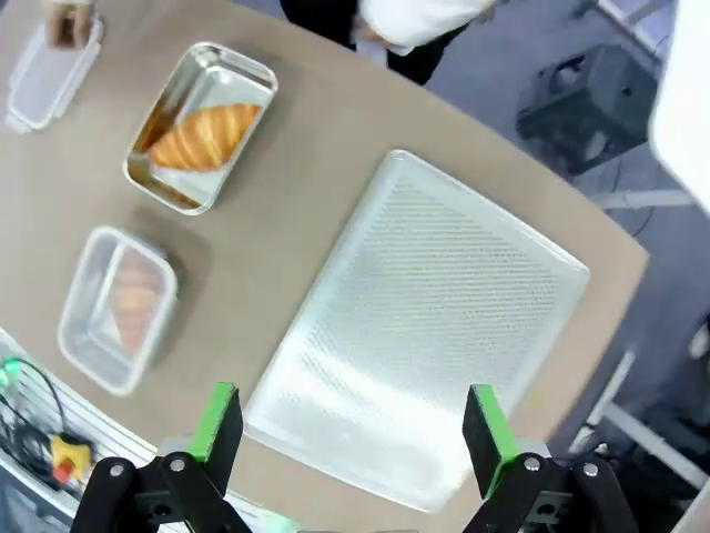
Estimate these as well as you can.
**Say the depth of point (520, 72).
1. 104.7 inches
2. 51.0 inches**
2

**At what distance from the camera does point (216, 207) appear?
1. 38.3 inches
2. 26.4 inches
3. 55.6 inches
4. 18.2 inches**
4

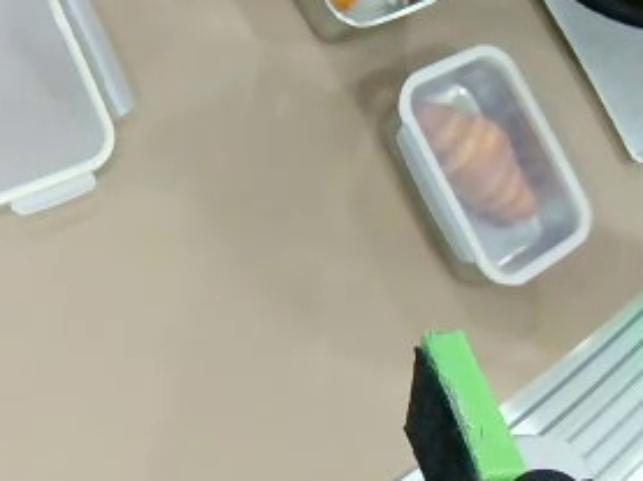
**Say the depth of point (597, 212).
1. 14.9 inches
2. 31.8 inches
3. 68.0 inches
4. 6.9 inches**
2

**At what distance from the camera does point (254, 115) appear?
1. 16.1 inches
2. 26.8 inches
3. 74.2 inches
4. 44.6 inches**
2

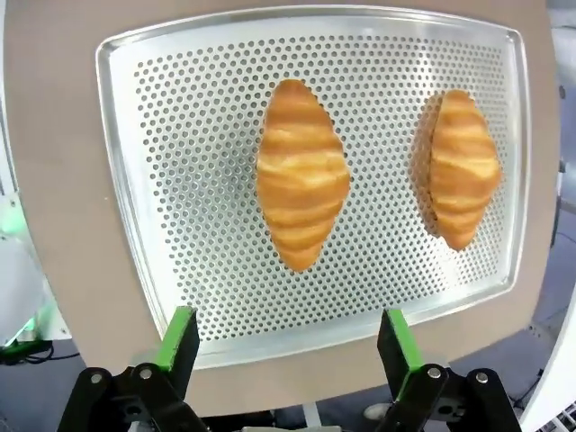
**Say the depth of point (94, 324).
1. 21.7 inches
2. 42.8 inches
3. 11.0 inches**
3

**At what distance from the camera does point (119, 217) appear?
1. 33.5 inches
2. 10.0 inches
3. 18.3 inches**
2

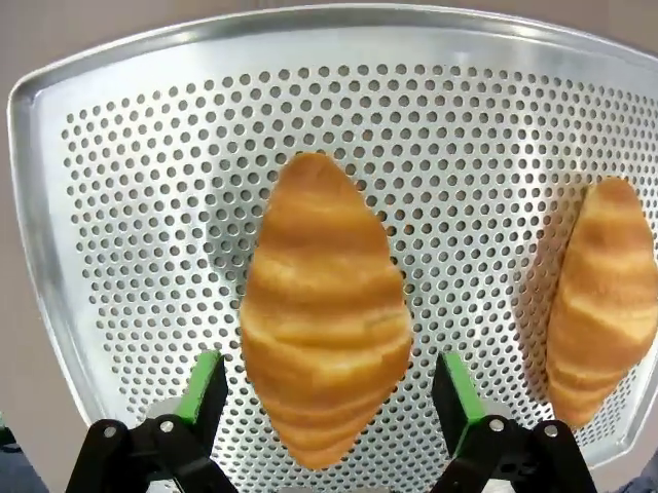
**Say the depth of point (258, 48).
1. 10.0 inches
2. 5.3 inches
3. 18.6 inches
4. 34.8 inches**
2

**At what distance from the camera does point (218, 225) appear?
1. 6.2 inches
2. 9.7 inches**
1

